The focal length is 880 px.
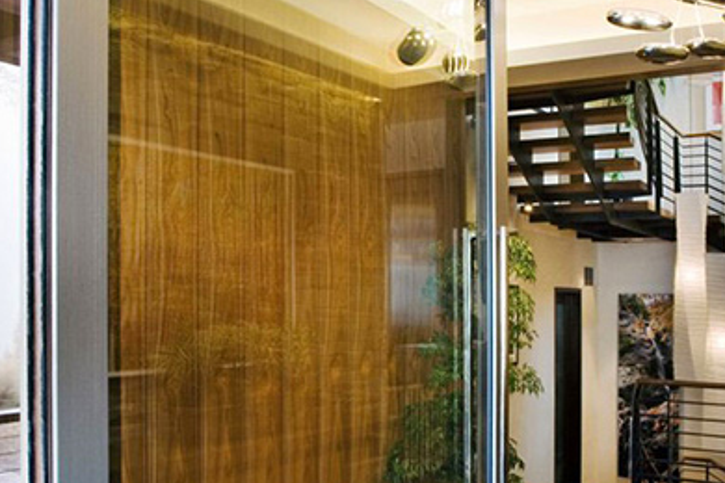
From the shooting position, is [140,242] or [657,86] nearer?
[140,242]

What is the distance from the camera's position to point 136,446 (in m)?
1.50

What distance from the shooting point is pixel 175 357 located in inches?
63.6

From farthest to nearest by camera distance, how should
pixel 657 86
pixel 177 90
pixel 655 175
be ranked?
pixel 657 86 → pixel 655 175 → pixel 177 90

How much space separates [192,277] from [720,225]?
7.31 m

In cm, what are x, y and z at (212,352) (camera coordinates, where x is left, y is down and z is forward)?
(29, 22, 171)

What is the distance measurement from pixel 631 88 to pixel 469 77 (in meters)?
4.04

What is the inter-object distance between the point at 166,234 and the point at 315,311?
19.7 inches

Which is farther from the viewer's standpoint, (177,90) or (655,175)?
(655,175)

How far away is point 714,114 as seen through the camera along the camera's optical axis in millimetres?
9378

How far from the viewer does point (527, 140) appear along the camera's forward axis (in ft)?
21.8

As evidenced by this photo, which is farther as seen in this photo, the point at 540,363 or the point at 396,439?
the point at 540,363

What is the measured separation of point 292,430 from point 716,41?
295 centimetres

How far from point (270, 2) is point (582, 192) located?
545 centimetres

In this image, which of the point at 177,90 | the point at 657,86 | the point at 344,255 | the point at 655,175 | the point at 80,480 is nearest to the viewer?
the point at 80,480

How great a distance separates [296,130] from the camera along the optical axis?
1.94m

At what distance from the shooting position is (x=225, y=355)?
68.6 inches

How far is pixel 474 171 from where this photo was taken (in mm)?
2389

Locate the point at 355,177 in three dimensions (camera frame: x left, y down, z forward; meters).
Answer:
(0.01, -0.15, 2.10)

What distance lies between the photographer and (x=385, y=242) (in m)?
2.17

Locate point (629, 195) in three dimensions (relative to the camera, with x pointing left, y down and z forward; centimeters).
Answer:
(-213, -36, 691)

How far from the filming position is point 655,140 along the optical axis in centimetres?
714

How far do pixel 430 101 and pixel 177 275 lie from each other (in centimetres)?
99
